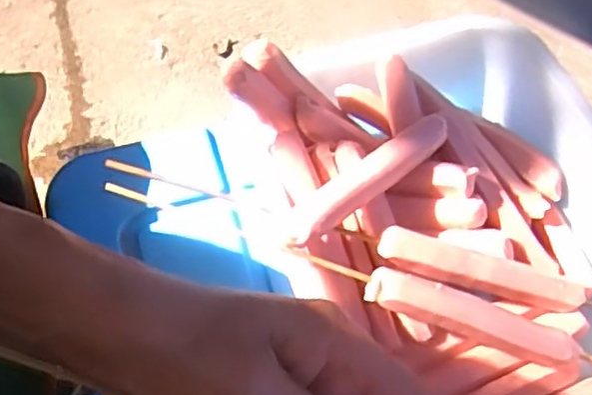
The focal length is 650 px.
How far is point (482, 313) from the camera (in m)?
0.340
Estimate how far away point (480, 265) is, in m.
0.352
